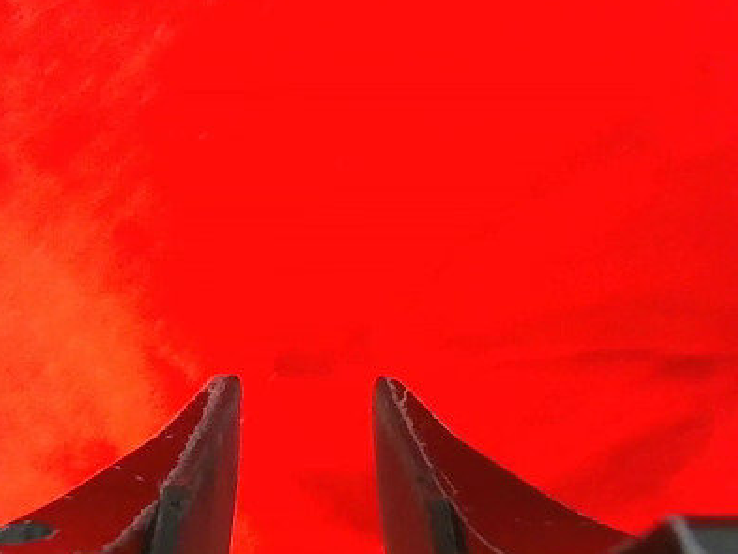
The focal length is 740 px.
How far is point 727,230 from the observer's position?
172 millimetres

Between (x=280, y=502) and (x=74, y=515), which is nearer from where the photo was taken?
(x=74, y=515)

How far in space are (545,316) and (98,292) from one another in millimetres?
105

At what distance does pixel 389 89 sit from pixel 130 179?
59 millimetres

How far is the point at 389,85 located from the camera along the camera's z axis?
6.13 inches

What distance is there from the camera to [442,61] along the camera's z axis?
15.5 centimetres

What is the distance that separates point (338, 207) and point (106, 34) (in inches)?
2.37

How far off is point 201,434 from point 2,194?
3.33 inches

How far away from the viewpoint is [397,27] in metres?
0.15

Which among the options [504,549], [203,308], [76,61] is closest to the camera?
[504,549]

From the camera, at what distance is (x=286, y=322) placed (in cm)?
17.3

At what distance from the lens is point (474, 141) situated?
161mm

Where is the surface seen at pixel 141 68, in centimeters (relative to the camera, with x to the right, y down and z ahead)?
(-4.7, -4.3, 15.0)

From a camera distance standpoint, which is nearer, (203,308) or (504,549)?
(504,549)

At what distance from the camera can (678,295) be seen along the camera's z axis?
17.7 centimetres

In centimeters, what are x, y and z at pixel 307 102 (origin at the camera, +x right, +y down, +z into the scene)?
(-1.3, -3.7, 15.6)

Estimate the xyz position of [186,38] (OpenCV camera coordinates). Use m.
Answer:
(-0.037, -0.049, 0.149)

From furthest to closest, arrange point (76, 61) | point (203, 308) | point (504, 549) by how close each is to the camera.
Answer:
point (203, 308) → point (76, 61) → point (504, 549)

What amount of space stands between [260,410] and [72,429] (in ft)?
0.16

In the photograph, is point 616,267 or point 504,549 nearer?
point 504,549

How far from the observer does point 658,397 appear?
18.6cm

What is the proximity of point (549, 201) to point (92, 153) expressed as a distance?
101 mm

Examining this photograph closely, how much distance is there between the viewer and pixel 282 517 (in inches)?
7.45
